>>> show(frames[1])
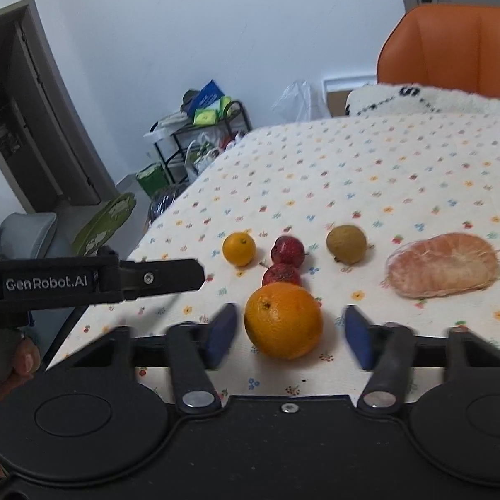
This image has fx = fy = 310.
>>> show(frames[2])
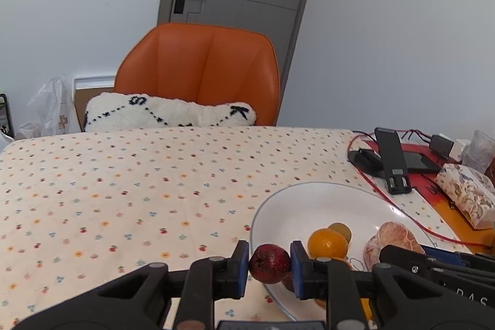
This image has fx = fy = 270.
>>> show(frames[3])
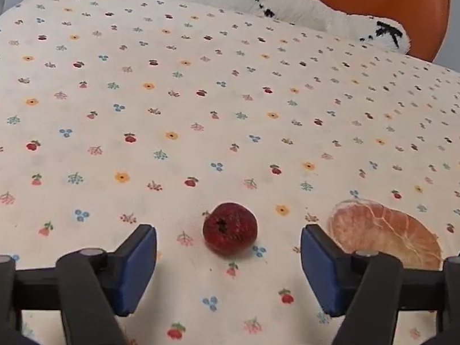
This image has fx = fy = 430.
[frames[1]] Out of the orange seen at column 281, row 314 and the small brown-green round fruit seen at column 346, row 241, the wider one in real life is the orange.
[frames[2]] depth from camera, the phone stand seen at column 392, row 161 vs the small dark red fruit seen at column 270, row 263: farther
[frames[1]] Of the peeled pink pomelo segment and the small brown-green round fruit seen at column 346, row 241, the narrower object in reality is the small brown-green round fruit.
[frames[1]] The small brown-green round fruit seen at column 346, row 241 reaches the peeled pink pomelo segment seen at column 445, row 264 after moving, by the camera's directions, 5 cm right, 1 cm down and 3 cm back.
